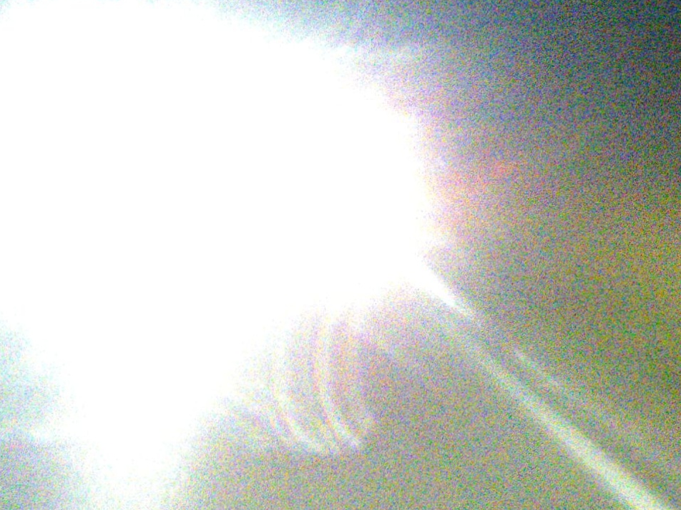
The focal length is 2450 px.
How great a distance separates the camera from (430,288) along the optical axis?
90.3ft

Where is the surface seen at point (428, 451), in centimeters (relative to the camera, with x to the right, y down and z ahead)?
(44, 98, 1227)

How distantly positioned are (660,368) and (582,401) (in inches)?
20.1

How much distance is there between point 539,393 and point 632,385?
0.82 metres

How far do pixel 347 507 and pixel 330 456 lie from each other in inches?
57.5

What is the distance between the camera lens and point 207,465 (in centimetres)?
1194

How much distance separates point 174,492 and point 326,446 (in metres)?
2.10

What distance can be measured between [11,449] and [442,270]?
1591 centimetres

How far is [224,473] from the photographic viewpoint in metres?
11.5

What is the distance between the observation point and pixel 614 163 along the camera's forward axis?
37.8 metres

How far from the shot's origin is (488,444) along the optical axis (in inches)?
513

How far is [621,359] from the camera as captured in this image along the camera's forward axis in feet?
52.7

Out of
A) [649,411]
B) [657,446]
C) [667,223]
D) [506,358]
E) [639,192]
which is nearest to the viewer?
[657,446]

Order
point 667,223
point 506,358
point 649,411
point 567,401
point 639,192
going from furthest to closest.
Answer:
point 639,192 → point 667,223 → point 506,358 → point 567,401 → point 649,411

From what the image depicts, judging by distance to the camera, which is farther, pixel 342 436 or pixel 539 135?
pixel 539 135

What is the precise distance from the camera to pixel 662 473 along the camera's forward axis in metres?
11.9

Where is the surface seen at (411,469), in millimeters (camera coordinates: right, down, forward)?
(345, 1038, 11951)

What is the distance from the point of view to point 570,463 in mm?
12259

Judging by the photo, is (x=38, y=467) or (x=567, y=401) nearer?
(x=38, y=467)

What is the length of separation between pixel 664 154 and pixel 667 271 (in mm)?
11736

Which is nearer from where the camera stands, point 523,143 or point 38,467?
point 38,467

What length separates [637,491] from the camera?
11.2 metres

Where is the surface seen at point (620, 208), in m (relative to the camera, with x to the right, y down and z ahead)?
(3.50, -0.57, 30.73)
